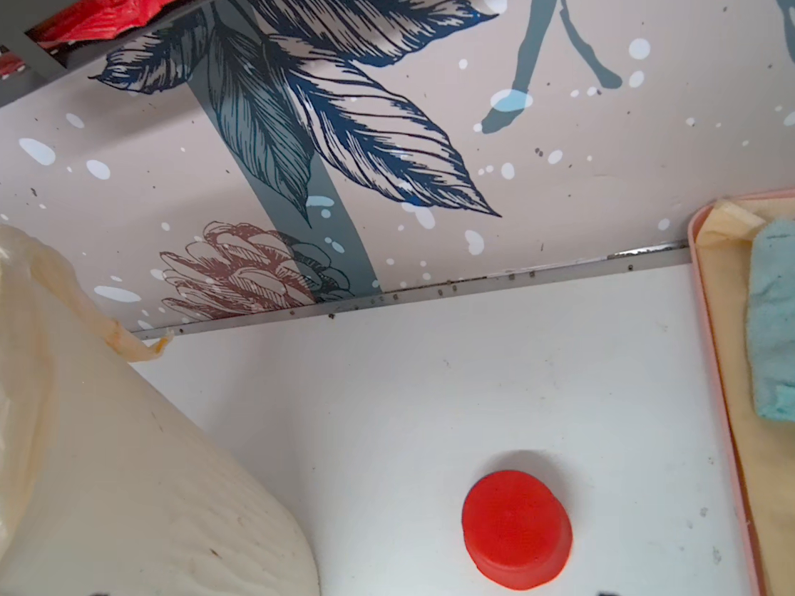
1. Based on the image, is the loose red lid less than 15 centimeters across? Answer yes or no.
Yes
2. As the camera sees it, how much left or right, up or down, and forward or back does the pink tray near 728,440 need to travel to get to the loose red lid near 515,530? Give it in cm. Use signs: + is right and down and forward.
[-13.6, 5.6, 0.7]
